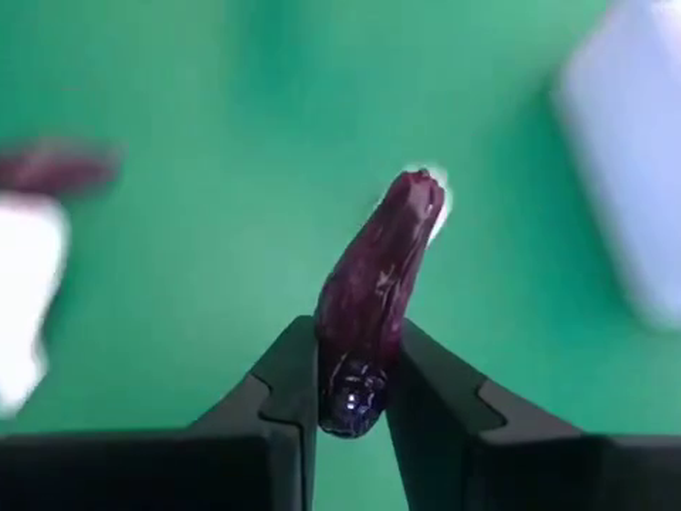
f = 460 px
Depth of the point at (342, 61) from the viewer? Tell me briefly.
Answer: It's 271 mm away.
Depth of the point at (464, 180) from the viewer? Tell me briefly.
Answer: It's 266 mm away.
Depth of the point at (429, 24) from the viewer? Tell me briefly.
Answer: It's 295 mm away.
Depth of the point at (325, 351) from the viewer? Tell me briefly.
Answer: It's 92 mm away.
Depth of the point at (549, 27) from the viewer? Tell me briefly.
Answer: It's 320 mm away.
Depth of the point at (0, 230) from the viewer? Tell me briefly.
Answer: It's 164 mm away.
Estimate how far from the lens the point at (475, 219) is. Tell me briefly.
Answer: It's 260 mm away.
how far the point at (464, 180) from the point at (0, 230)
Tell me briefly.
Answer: Close to 225 mm.
